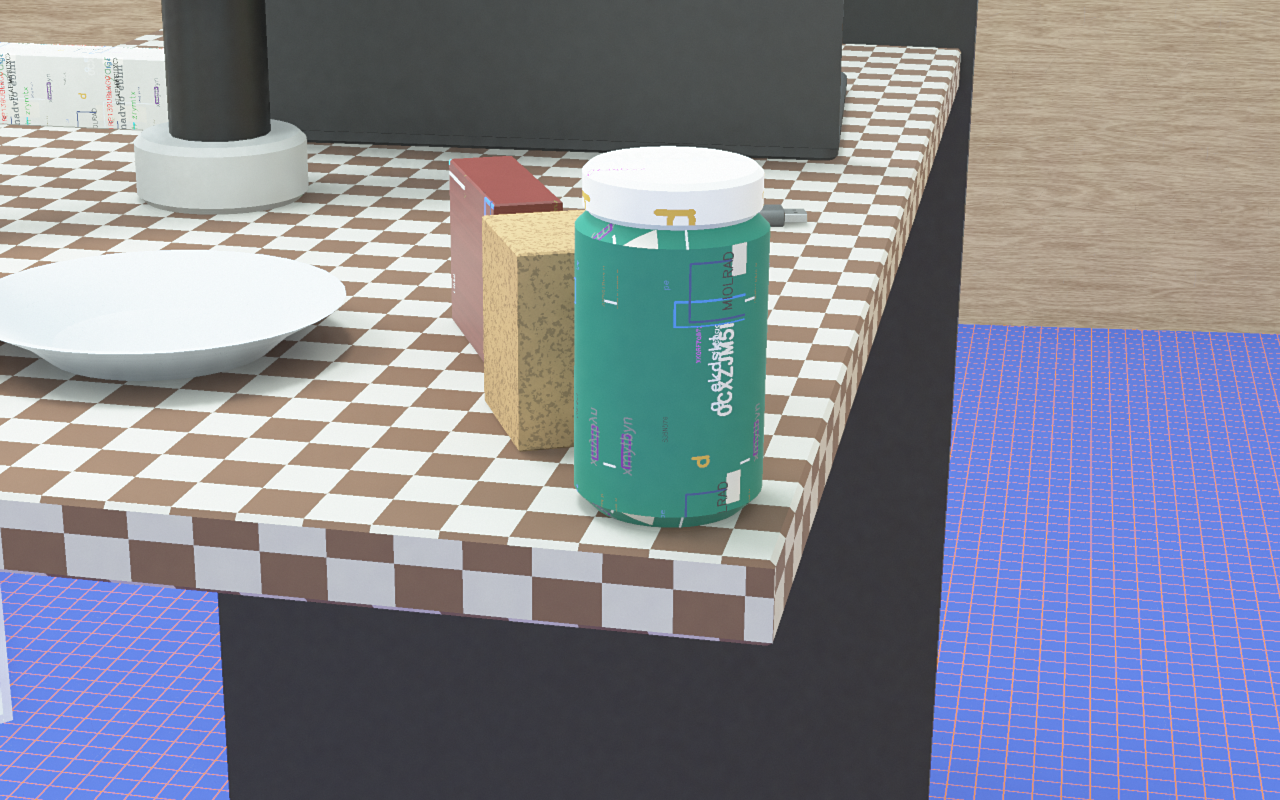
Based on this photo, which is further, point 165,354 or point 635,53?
point 635,53

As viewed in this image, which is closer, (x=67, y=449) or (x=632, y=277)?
(x=632, y=277)

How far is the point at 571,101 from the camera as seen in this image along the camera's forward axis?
1.238 m

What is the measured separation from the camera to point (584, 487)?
0.710m

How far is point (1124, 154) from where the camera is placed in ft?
13.256

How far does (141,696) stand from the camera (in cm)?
261.8

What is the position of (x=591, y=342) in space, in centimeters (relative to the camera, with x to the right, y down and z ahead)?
(-1.6, -1.9, 69.0)

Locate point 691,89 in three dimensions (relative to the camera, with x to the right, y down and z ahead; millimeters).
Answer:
(30, -179, 1225)

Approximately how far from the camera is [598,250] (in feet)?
2.222

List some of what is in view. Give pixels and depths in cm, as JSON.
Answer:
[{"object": "plate", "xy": [162, 311], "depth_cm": 92.0}]

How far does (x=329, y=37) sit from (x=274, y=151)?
0.154m

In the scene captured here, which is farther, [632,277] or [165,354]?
[165,354]

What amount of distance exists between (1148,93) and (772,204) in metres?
3.073

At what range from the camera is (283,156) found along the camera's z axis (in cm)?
110.8

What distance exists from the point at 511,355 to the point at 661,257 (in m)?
0.117

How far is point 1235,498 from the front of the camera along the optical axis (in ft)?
10.811

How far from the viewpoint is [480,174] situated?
87.5 cm

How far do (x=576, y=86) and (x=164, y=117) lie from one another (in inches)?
10.26
